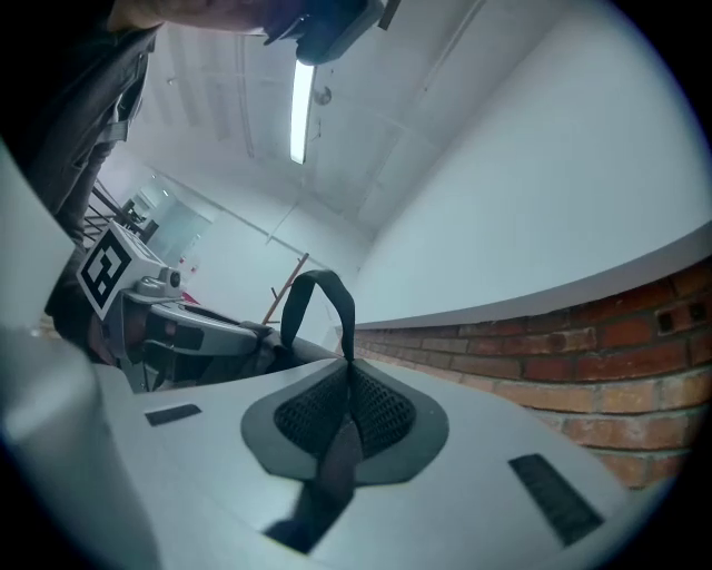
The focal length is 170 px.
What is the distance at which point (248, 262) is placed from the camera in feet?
7.609

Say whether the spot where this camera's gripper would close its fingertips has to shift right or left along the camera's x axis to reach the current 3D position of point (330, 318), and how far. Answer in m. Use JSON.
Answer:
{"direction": "left", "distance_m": 0.303}

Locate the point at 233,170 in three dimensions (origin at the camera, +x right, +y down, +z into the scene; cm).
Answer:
(-231.4, -209.0, 254.3)

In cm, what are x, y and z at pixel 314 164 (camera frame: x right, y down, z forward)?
(-57.7, -174.4, 225.9)

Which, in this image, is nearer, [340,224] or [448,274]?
[448,274]

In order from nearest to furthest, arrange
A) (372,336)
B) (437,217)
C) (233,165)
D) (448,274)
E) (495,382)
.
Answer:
1. (495,382)
2. (448,274)
3. (437,217)
4. (372,336)
5. (233,165)

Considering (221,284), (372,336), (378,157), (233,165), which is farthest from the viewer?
(233,165)

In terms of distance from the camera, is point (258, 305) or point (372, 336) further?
point (258, 305)

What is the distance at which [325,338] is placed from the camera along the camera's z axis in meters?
2.232

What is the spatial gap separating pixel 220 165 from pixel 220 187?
2.164 ft

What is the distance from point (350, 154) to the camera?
1.899 metres

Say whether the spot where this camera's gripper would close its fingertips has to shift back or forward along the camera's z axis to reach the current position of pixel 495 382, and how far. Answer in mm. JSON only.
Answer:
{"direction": "forward", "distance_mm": 203}

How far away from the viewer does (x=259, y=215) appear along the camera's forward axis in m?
2.518

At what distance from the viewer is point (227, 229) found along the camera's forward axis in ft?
7.624

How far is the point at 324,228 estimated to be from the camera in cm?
279.7

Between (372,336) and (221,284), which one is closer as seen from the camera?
(372,336)

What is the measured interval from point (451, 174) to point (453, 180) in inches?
5.51

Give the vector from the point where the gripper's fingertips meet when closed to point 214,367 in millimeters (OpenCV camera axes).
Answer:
(-124, 32, 16)

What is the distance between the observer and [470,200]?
0.605 meters

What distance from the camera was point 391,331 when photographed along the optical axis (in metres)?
1.012

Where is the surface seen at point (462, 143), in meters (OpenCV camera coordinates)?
(0.859, -1.056, 0.963)

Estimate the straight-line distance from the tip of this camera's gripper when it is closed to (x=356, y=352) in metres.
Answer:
1.402

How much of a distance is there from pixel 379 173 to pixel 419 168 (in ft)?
1.725

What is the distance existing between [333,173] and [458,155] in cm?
183.0

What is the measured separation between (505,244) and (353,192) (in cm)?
244.0

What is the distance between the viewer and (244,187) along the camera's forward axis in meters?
2.538

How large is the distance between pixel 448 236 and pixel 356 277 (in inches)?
82.31
